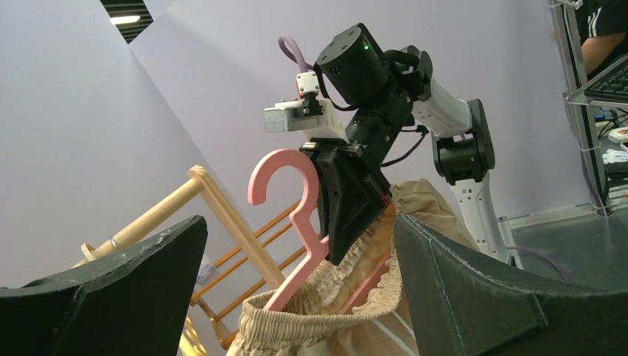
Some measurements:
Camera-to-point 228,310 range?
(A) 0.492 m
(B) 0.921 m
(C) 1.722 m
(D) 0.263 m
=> B
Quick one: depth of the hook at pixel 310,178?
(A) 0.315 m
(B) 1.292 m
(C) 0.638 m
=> A
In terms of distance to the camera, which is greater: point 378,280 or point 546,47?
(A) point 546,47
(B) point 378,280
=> A
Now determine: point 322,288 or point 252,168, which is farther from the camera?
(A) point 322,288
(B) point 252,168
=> B
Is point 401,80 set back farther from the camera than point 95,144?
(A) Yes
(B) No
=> B
